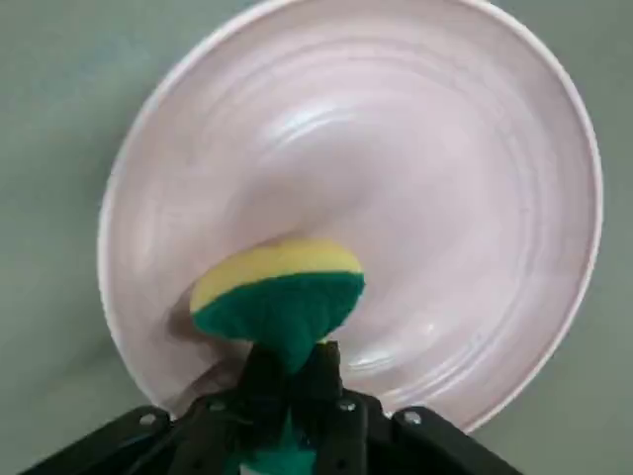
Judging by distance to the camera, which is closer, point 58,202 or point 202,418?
point 202,418

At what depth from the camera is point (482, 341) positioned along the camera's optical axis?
18.5cm

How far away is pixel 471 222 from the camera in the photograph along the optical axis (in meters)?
0.172

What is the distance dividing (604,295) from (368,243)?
0.146 meters

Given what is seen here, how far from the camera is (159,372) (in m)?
0.146

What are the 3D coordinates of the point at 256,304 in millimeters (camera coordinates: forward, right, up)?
(142, -23, -23)

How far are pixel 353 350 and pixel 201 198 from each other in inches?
3.81

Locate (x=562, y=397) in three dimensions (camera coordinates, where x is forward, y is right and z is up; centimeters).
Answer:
(22.6, 14.5, -9.3)

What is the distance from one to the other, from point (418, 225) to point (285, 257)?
6.2 cm

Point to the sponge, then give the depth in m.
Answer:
(282, 297), 0.141 m

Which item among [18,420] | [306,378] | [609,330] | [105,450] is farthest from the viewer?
[609,330]

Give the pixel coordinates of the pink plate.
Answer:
(425, 198)

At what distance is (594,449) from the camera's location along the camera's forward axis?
0.806 ft

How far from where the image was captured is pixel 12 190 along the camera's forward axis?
5.46 inches

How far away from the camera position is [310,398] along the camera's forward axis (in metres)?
0.110

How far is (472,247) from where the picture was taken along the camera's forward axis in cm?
17.5

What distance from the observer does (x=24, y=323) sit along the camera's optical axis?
0.153 metres

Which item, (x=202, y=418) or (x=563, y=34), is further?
(x=563, y=34)

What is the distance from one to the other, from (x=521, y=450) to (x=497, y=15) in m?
0.239
